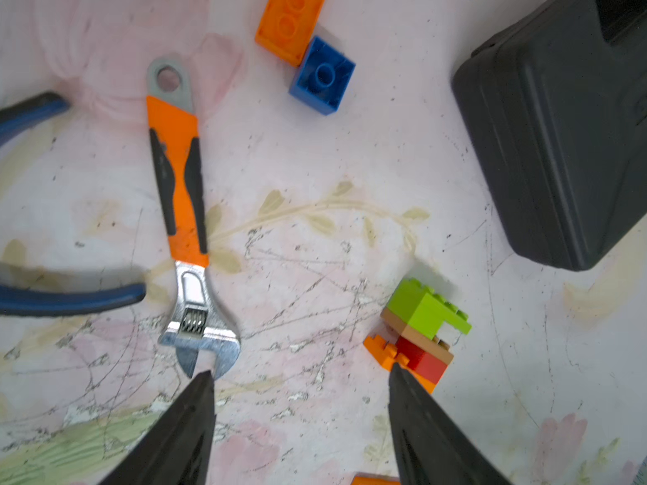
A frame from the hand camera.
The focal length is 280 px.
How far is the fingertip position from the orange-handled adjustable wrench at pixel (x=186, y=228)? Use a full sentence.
The gap from the gripper tips to the orange-handled adjustable wrench at pixel (x=186, y=228) is around 12.3 cm.
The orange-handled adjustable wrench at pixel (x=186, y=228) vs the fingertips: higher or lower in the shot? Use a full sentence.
In the shot, the orange-handled adjustable wrench at pixel (x=186, y=228) appears higher than the fingertips.
